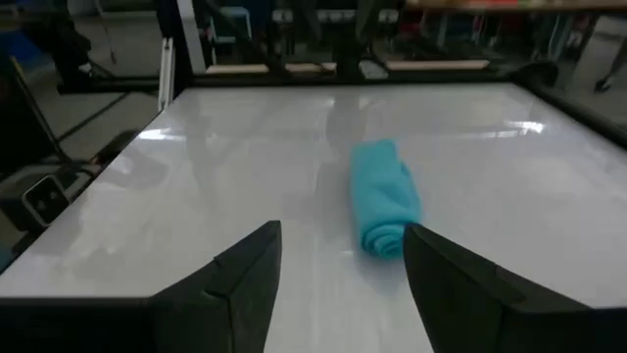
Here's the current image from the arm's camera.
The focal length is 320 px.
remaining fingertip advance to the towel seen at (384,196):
17 centimetres
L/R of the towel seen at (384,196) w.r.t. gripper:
right
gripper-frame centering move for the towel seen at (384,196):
right by 6 centimetres / down by 6 centimetres
